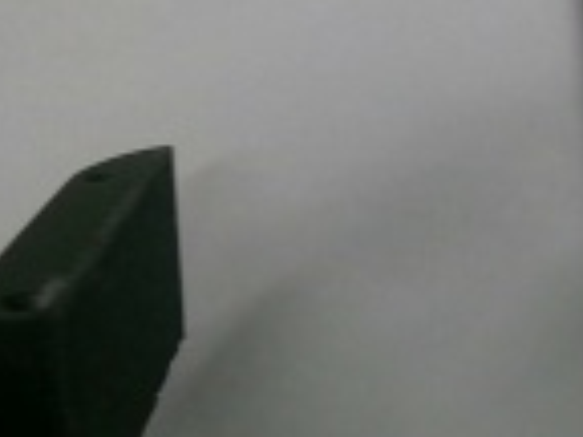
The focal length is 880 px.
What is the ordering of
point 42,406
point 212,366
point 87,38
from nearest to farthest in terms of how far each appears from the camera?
point 42,406, point 212,366, point 87,38

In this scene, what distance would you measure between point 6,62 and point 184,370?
0.06 metres

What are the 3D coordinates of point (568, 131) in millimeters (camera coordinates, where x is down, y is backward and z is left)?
(-12, -123, -40)

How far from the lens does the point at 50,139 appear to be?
129 mm

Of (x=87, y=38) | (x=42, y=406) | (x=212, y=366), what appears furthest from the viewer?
(x=87, y=38)

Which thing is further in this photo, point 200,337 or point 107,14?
point 107,14

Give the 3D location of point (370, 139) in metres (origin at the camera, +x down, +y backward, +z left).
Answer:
(-0.011, -0.125, -0.012)

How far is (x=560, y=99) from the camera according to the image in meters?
0.12

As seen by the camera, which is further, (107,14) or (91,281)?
(107,14)

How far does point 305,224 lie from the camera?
0.397 ft

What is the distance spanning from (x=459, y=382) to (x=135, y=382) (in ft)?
0.15

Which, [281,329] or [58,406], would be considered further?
[281,329]

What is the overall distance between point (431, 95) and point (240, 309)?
0.136 ft

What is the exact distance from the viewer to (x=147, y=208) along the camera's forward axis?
86 mm

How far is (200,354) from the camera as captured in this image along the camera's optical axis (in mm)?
116

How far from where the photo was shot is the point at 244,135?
0.13m

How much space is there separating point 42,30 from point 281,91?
0.04 metres

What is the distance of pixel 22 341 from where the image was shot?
6.6 centimetres

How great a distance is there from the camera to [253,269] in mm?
119

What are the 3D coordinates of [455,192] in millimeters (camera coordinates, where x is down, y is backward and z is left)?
(-4, -121, -23)

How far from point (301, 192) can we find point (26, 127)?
0.136ft

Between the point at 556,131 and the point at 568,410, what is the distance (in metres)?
0.04

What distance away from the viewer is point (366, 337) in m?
0.12
